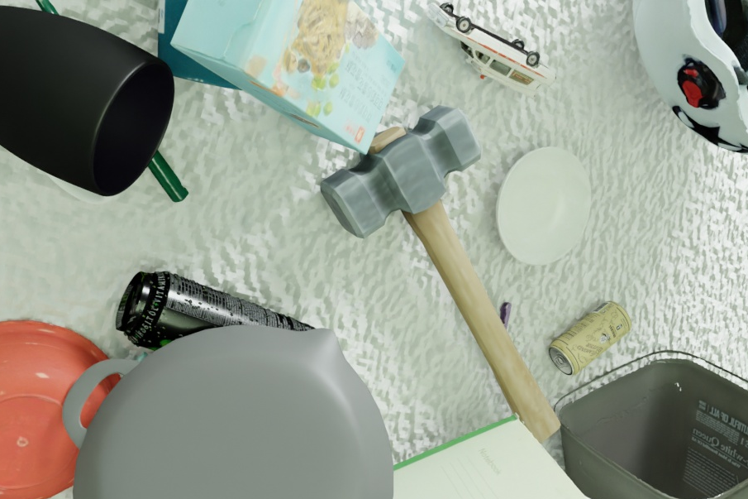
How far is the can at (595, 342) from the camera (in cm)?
74.3
